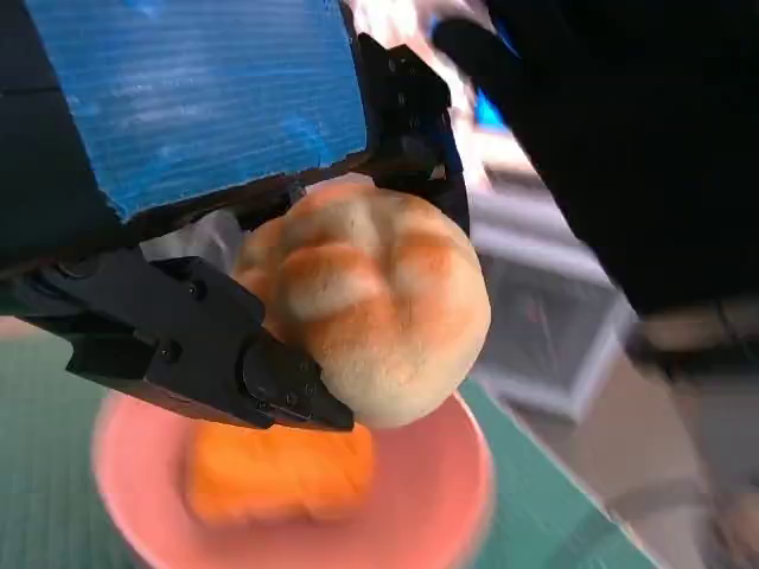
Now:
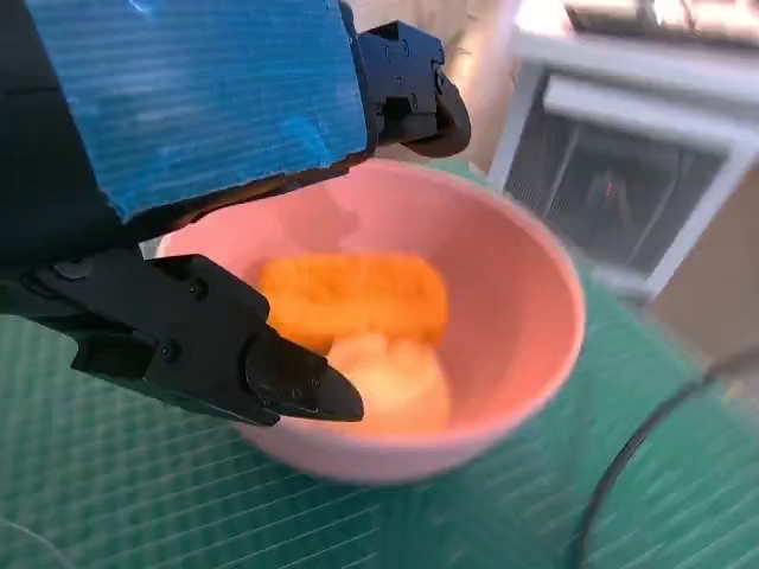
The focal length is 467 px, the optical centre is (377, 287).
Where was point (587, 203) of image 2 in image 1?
[510, 323]
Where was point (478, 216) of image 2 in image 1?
hidden
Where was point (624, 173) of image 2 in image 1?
[539, 298]
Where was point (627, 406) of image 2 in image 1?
[537, 543]
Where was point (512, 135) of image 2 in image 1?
hidden
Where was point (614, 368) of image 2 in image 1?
[526, 504]
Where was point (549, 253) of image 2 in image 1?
[457, 406]
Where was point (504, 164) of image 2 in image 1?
hidden
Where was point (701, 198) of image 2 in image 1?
[606, 322]
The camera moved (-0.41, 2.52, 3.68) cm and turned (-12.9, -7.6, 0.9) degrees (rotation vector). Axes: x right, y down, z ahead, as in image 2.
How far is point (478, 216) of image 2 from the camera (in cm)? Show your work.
Same point in image 1: hidden, so can't triangulate
Estimated depth ≈ 28.4 cm
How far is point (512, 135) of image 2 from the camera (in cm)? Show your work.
Same point in image 1: hidden, so can't triangulate
Estimated depth ≈ 114.2 cm
